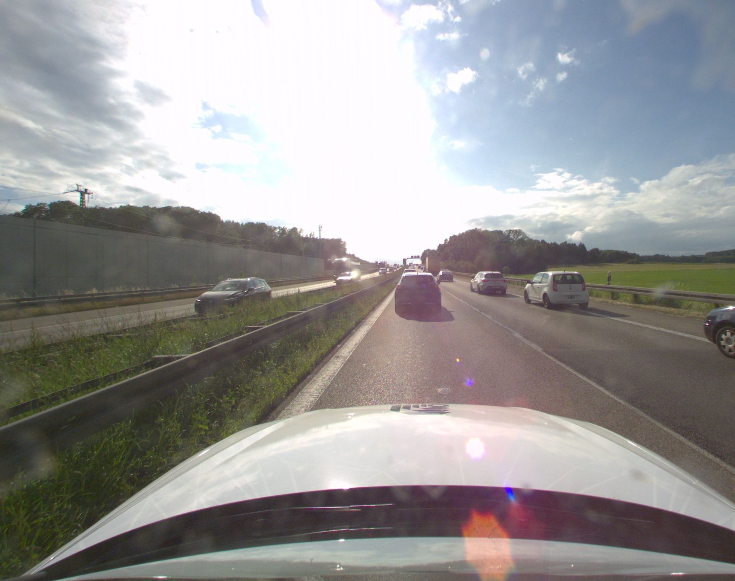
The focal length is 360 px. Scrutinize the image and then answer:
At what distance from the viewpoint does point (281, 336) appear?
6.25m

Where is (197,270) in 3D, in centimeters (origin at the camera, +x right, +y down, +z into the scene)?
(-1931, -236, 4468)

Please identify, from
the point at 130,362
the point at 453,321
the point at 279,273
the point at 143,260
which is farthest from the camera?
the point at 279,273

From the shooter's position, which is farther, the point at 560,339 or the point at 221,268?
the point at 221,268

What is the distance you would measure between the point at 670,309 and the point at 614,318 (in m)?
2.83

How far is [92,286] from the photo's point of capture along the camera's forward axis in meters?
31.2

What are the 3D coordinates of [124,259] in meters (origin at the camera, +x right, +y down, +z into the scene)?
(-20.70, -2.82, 34.25)

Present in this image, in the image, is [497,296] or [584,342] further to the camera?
[497,296]

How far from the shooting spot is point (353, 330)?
9.63 m

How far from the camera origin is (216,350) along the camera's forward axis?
434 centimetres

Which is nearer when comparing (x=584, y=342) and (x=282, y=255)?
(x=584, y=342)

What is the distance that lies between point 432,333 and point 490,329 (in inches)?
63.1

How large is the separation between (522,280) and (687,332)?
21.7 m

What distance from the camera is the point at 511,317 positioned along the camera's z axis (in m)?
10.8

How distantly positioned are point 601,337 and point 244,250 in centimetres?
5453

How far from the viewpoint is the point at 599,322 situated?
9.48 m

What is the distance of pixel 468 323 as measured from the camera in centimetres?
1005

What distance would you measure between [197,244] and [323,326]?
40.8 meters

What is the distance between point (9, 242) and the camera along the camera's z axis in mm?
25423

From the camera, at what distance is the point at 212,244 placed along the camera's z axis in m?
48.0

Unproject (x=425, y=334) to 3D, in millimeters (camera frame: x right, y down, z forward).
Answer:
(1428, 1032, 8484)

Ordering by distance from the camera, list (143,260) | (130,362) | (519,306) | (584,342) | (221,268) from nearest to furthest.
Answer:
1. (130,362)
2. (584,342)
3. (519,306)
4. (143,260)
5. (221,268)

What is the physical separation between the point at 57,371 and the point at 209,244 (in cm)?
4685
